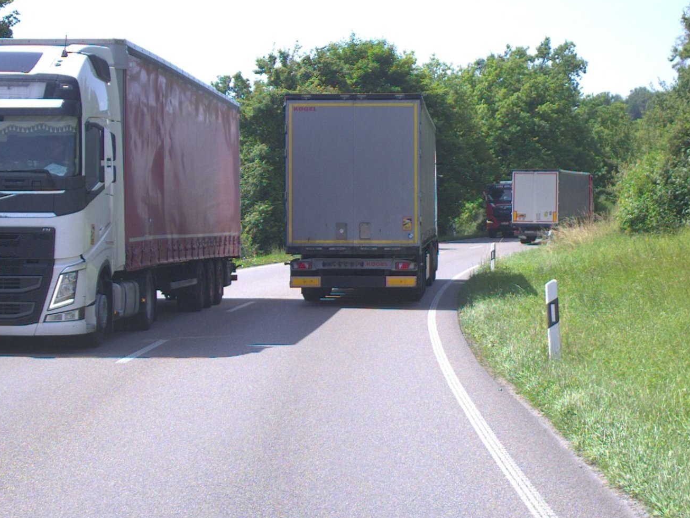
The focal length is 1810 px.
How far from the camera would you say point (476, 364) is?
2048cm

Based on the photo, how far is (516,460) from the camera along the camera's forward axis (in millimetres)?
12147

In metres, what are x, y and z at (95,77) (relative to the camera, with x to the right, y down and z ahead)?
(-3.18, -2.30, 23.10)

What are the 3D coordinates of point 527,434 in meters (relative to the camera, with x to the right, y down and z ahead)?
(1.37, 1.31, 13.60)

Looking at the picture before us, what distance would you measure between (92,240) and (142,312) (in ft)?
8.35

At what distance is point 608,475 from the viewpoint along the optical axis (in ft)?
37.3

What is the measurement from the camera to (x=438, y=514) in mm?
9774

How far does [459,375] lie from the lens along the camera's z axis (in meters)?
18.9

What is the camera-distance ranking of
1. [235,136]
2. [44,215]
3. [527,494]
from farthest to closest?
[235,136]
[44,215]
[527,494]

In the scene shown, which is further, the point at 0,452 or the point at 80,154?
the point at 80,154

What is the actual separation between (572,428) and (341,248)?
19.6 metres

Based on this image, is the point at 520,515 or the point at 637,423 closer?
the point at 520,515

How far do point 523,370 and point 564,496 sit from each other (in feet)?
26.6

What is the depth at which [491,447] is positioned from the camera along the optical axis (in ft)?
42.0

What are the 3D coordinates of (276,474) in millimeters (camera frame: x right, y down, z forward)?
(-425, 1337, 11306)

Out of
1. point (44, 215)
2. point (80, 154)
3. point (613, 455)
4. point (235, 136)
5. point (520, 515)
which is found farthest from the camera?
point (235, 136)

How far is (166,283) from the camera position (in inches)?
1059

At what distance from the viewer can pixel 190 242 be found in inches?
1127

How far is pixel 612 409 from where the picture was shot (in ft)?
43.9

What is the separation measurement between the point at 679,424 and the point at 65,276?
1140cm

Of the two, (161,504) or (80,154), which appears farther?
(80,154)

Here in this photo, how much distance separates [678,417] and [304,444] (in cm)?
274

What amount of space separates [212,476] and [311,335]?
13871 mm
